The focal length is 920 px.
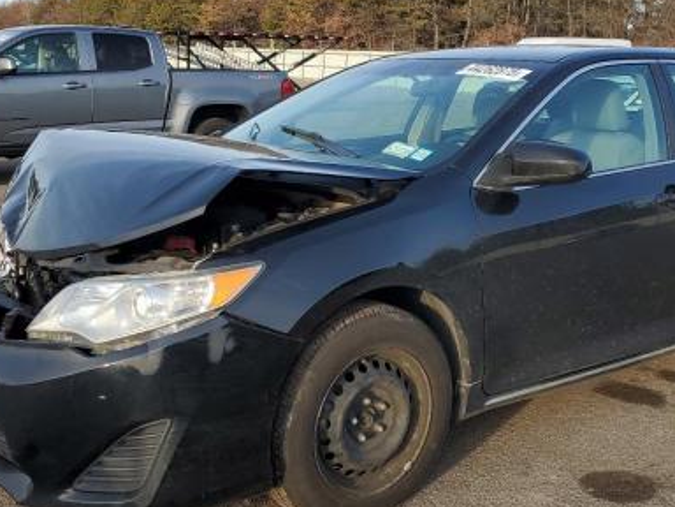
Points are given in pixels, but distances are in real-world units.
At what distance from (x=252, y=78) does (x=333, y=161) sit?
25.9 feet

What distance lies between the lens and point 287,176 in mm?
2915

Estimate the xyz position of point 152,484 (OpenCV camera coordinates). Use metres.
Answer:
(-0.53, 0.66, 2.65)

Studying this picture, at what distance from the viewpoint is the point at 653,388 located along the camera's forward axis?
14.4ft

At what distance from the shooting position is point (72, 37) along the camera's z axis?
10730 mm

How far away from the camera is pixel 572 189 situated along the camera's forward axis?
3.51 metres

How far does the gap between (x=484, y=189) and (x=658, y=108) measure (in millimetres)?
1228

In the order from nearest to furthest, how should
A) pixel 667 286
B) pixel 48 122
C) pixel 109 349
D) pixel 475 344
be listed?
pixel 109 349, pixel 475 344, pixel 667 286, pixel 48 122

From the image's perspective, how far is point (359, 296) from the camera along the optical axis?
295 centimetres

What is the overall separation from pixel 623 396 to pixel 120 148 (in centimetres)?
254

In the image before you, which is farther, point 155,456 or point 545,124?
point 545,124

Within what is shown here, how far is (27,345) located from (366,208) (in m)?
1.13

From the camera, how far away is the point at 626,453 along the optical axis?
3.66m

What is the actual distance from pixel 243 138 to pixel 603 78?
159 centimetres

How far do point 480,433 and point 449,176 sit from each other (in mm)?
1193

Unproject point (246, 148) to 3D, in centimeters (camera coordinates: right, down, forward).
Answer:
(-36, -42, 366)

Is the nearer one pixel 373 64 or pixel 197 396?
pixel 197 396

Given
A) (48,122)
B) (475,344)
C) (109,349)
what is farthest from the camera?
(48,122)

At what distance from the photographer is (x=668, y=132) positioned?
13.0 feet

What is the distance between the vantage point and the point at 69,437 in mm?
2617

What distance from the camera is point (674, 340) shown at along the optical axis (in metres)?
3.99

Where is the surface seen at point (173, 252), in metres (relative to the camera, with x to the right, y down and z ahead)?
(-0.54, 0.00, 3.01)

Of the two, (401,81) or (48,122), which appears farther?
(48,122)
